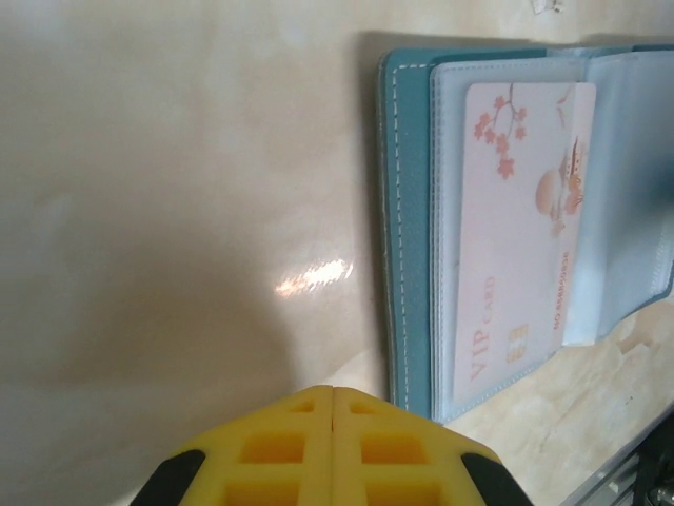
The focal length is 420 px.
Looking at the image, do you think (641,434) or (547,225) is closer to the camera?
(547,225)

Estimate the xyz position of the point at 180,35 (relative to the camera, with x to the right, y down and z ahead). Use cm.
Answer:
(-2.6, -3.8, 7.1)

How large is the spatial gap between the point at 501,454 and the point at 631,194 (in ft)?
0.350

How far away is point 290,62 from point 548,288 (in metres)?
0.102

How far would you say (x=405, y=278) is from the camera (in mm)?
98

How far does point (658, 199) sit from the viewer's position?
0.151 m

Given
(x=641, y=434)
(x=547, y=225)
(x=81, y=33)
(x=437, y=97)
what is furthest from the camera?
(x=641, y=434)

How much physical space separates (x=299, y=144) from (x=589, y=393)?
0.179 m

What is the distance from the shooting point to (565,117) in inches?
4.44

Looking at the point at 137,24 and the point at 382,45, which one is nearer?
the point at 137,24

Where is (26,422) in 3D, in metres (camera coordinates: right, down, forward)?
(-0.055, 0.030, 0.074)

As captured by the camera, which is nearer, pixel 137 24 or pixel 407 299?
pixel 137 24

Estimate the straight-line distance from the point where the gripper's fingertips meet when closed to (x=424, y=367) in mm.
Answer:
30

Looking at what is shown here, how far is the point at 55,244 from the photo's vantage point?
0.069 m

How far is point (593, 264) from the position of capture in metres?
0.140

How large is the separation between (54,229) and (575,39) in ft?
0.472

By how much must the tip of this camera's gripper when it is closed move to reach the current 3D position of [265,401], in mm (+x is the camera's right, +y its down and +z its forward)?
(-16, 0, 5)

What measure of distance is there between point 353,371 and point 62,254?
7.2cm

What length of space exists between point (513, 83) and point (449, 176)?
0.028 meters

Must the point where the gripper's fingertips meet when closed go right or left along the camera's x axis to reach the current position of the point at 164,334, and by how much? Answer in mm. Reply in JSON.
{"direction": "left", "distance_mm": 34}

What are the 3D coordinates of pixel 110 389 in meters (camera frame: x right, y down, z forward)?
(-0.043, 0.026, 0.080)

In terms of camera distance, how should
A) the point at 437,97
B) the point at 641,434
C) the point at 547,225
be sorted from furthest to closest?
the point at 641,434, the point at 547,225, the point at 437,97

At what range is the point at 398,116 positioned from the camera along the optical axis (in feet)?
0.284

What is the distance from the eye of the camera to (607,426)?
0.669 ft

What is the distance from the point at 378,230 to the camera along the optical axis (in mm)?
103

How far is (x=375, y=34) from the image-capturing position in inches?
3.51

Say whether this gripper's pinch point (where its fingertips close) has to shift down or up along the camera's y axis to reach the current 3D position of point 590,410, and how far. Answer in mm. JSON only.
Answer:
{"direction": "down", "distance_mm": 37}
